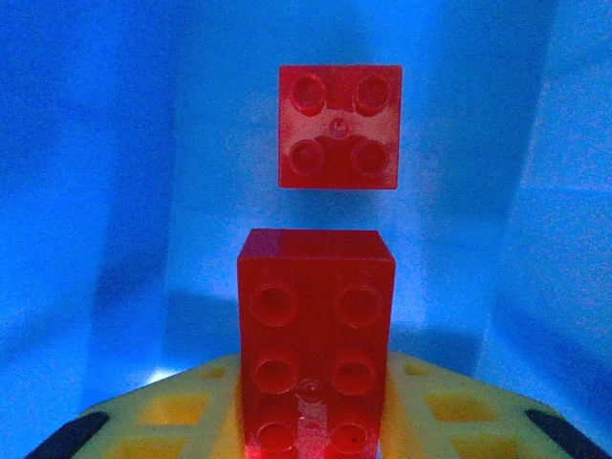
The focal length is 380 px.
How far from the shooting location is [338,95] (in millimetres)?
94

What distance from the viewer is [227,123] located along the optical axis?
0.136 m

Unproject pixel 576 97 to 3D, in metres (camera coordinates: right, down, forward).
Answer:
(0.081, -0.041, 0.111)

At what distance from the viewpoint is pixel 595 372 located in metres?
0.091

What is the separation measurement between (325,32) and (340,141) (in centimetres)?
5.7

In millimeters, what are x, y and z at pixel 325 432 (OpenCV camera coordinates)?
(4, 44, 83)

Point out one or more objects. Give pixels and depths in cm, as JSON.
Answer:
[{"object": "red lego", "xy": [315, 336], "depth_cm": 7.8}]

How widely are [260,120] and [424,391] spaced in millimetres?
104

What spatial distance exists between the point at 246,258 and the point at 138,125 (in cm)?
6.5

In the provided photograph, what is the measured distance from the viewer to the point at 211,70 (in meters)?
0.133

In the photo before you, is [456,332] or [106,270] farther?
[456,332]

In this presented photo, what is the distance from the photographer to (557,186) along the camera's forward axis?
0.114m

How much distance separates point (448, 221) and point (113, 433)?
0.119 metres

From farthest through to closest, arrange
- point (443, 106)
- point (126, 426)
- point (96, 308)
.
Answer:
point (443, 106), point (96, 308), point (126, 426)

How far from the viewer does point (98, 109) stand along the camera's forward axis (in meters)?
0.092

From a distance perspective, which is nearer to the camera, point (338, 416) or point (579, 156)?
point (338, 416)

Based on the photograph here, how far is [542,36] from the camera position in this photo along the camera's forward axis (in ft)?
0.408

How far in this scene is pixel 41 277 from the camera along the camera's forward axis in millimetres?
81
